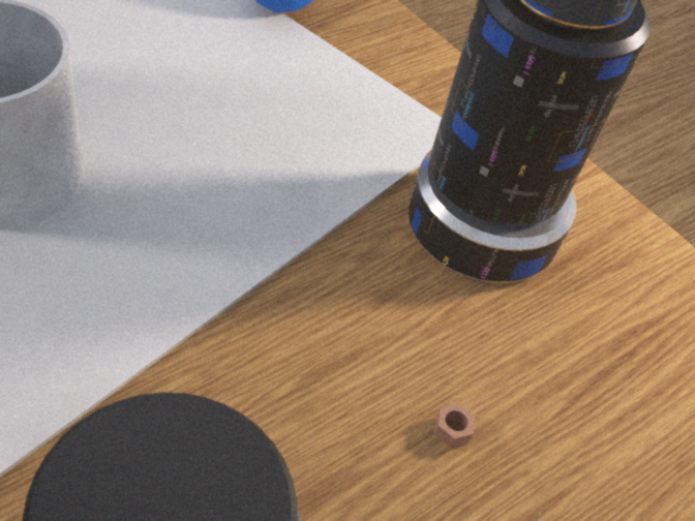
The estimated depth of the can at (x=527, y=110) from the camera is 37.7 centimetres.
The nut at (x=458, y=417) lies at a distance from the can at (x=527, y=110) of about 14.1 centimetres.
Along the camera's viewing axis, the nut at (x=458, y=417) is 39.6 centimetres out.
The distance from the camera to the point at (x=675, y=18) is 237.5 centimetres.
Along the camera's viewing axis, the point at (x=479, y=241) is 43.1 centimetres out.
Relative to the camera, the point at (x=465, y=412) sits at a depth of 39.3 centimetres.
The distance from the camera to the point at (x=479, y=13) comes out to 37.6 centimetres.
Between the point at (x=517, y=174) and the point at (x=144, y=489), the lens is nearest to the point at (x=144, y=489).
